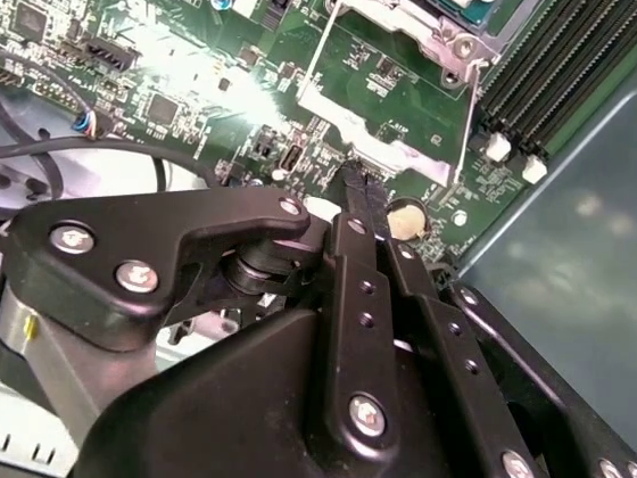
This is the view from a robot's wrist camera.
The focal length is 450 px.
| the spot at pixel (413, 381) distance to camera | 3.4 inches |
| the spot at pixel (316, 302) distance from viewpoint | 3.9 inches |
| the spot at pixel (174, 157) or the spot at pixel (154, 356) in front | the spot at pixel (154, 356) |
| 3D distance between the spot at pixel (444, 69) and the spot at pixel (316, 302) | 5.1 inches |
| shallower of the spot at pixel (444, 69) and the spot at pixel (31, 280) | the spot at pixel (31, 280) |
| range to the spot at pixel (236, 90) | 7.5 inches |
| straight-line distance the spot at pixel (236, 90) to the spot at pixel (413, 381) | 5.8 inches |
